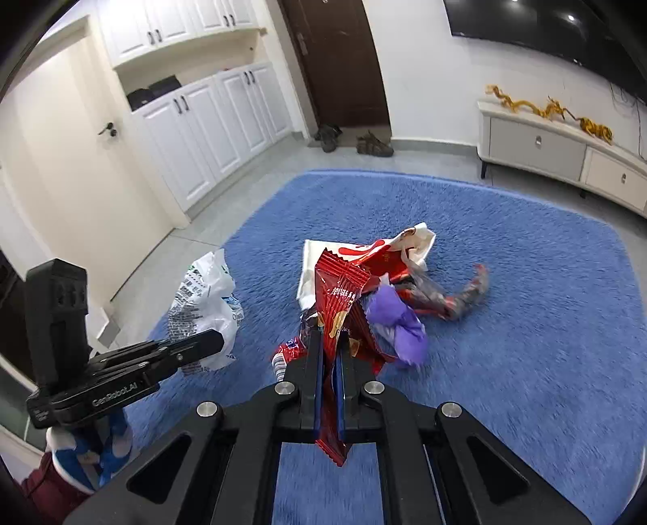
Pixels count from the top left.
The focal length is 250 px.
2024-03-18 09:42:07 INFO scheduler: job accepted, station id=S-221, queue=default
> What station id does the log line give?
S-221
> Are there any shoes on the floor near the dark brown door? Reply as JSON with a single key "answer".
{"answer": "yes"}
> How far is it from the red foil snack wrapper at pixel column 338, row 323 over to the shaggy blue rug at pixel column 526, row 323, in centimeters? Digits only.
18.7
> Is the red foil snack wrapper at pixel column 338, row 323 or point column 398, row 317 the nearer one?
red foil snack wrapper at pixel column 338, row 323
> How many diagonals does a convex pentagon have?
A convex pentagon has five diagonals.
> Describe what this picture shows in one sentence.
A black gripper is over a pile of crumpled wrappers and packaging on a blue rug, in a room with white cabinets, a low console and a brown door.
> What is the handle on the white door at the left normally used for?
It is used to open and close the door.
